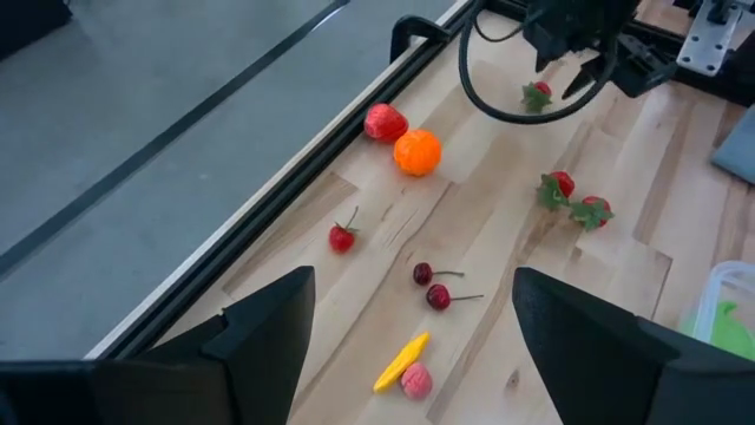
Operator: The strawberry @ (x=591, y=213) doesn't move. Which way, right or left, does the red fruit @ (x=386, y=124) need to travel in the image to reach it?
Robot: right
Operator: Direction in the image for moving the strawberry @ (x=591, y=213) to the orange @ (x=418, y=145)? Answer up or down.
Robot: up
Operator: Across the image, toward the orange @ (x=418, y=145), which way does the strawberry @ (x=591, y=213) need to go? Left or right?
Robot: left
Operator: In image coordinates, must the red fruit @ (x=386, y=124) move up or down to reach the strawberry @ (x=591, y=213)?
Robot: down
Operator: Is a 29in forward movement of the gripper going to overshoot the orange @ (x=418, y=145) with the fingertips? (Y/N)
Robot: Y
